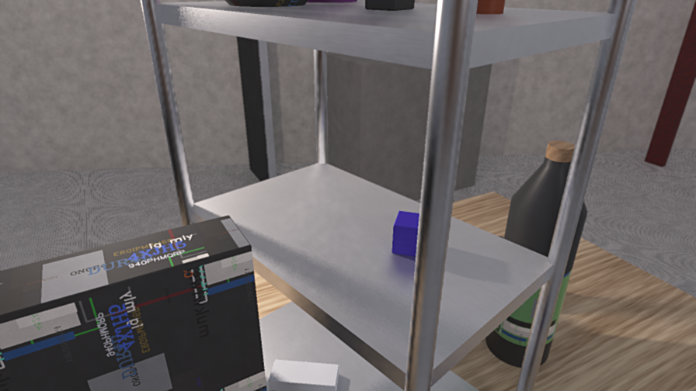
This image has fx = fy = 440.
range to the block @ column 405, row 233 (centimetres)	42.6
estimated depth of point column 313, row 379 (centimetres)	55.3
point column 216, row 327/point column 471, row 33 farther from lens	point column 216, row 327
point column 510, row 333 depth from viewpoint (centimetres)	60.1
point column 290, row 180 camera depth (centimetres)	59.9
viewer distance to point column 96, row 224 (centimetres)	228.7
